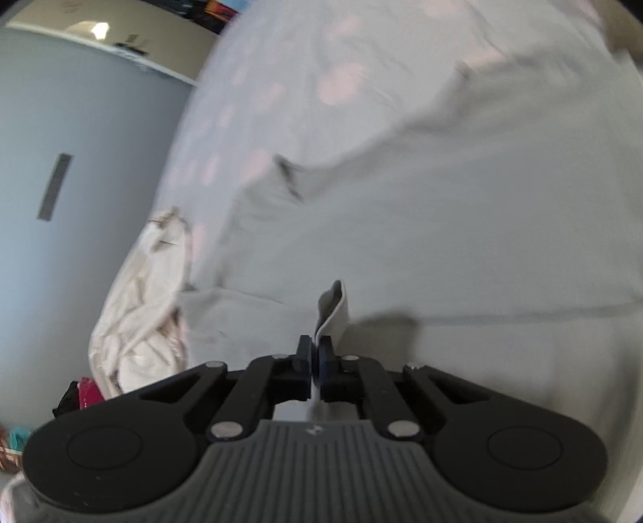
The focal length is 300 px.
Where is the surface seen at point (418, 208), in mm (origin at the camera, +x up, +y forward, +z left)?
(46, 211, -75)

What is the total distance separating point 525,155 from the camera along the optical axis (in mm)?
156

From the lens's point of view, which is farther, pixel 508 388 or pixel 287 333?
pixel 287 333

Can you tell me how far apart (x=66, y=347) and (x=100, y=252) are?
606 mm

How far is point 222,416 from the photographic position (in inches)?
2.39

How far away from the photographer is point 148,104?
157.5cm

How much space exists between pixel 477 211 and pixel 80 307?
1881mm

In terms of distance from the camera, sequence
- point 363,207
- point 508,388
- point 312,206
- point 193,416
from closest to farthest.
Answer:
1. point 193,416
2. point 508,388
3. point 363,207
4. point 312,206

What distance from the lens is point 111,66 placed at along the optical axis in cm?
132.6

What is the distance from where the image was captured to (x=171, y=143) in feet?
5.644

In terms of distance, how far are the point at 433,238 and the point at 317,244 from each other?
114mm

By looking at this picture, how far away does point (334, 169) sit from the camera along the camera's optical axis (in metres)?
0.287

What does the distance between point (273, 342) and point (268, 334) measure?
0.012 metres

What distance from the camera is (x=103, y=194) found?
1.430 meters

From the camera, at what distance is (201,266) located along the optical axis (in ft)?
1.539

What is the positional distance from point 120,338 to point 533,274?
586 millimetres

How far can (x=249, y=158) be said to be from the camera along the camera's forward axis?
0.436 metres

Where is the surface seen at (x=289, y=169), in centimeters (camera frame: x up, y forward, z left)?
(11.7, 33.4, 3.2)

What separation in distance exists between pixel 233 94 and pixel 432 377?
29.08 inches

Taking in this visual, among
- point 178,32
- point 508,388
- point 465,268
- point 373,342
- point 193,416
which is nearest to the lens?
point 193,416

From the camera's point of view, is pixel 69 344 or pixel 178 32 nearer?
pixel 69 344

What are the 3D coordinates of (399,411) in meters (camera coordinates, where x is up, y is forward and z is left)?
(-0.033, 0.064, -0.020)

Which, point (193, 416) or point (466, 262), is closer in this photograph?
point (193, 416)
